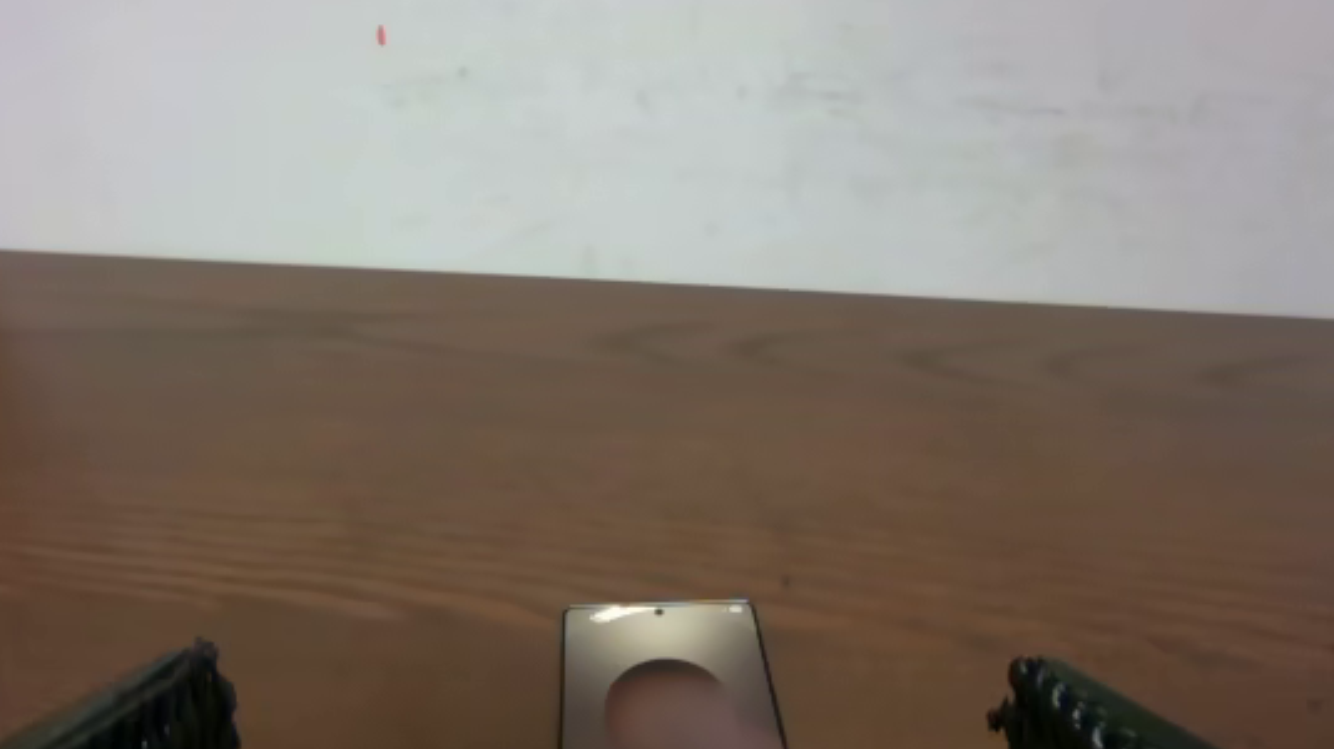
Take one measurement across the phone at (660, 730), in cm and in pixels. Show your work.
True size: about 7.9 cm
Edges: (561, 730), (782, 730)
Size in the image = 782 - 561 = 221 px
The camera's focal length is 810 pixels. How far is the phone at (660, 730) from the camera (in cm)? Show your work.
Depth = focal length * true size / size in the image = 810 * 7.9 / 221 = 29.0 cm
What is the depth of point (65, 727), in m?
0.072
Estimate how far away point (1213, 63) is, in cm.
52.8
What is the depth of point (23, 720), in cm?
28.1
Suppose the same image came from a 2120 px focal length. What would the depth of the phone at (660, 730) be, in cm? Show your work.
Depth = focal length * true size / size in the image = 2120 * 7.9 / 221 = 75.8 cm
